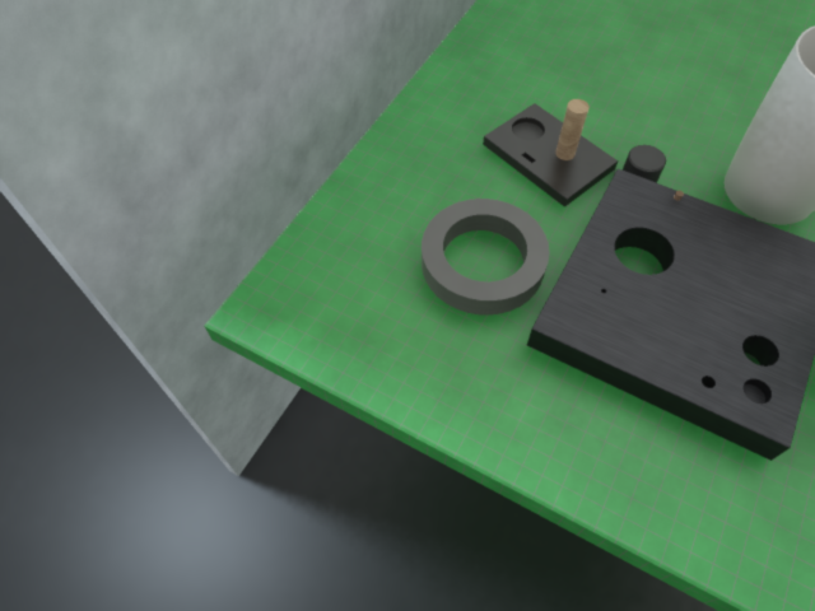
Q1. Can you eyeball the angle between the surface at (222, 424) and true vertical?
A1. 0°.

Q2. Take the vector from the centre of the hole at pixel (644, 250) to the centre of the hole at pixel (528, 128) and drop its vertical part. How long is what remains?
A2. 7.5 inches.

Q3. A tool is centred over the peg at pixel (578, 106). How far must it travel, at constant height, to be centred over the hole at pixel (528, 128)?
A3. 2.0 inches.

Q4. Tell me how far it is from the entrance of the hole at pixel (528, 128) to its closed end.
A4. 0.3 inches.

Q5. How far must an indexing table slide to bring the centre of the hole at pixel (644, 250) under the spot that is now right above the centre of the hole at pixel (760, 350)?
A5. 4.9 inches.

